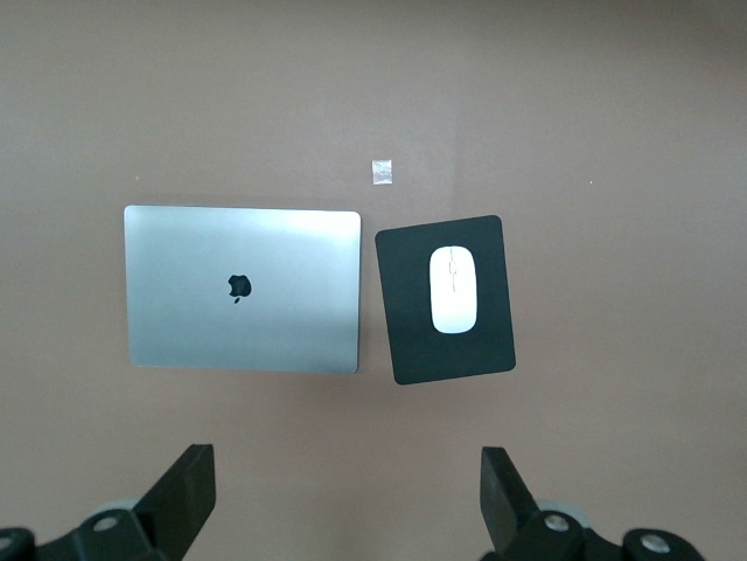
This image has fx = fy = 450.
- Quick one: is the white mouse under 0.093 m wide? (Y/N)
- Y
- Bigger in real life: the laptop or the white mouse?
- the laptop
- The white mouse @ (452,263) to the laptop @ (245,289), how far in m?
- 0.269 m
